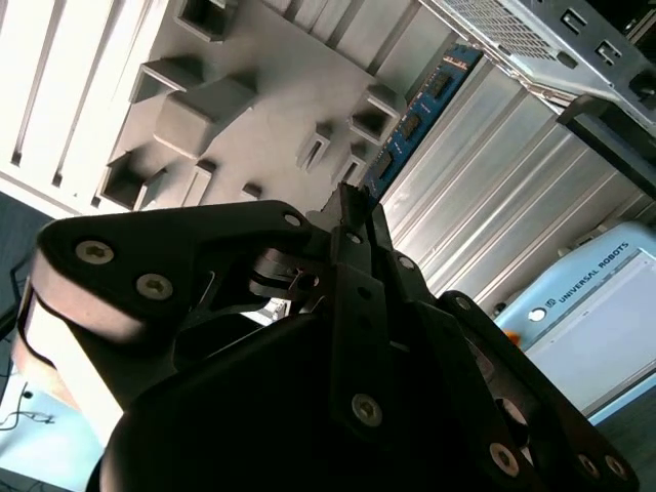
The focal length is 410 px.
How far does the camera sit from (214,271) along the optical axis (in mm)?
98

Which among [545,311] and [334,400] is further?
[545,311]

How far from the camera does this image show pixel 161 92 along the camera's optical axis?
34.6cm

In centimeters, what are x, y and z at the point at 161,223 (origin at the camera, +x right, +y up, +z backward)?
(-3.7, 0.4, -9.1)

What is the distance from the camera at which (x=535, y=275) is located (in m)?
0.429

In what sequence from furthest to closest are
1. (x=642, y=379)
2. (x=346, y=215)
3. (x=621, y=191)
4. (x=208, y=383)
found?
(x=642, y=379), (x=621, y=191), (x=346, y=215), (x=208, y=383)

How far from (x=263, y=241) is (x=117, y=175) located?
315 mm

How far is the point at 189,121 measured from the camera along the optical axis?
0.222 meters

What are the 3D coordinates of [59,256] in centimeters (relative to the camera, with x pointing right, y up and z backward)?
(-4.7, -0.2, -7.1)

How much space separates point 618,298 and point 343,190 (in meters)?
0.390

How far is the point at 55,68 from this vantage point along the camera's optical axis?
34.5 centimetres

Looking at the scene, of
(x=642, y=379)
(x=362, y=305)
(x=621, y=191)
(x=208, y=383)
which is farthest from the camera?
(x=642, y=379)

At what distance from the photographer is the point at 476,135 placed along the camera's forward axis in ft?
1.187

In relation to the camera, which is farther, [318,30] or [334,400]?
[318,30]

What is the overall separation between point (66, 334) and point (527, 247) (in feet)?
1.398

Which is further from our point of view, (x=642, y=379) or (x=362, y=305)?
(x=642, y=379)

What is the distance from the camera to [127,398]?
6.6 centimetres

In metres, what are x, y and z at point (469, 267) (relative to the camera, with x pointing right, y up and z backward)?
(0.151, -0.026, -0.429)

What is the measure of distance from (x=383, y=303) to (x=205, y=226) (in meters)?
0.047

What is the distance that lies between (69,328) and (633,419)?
8.066ft

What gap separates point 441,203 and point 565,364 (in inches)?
9.51

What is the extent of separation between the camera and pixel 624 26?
0.246 metres

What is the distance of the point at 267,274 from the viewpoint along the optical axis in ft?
0.381
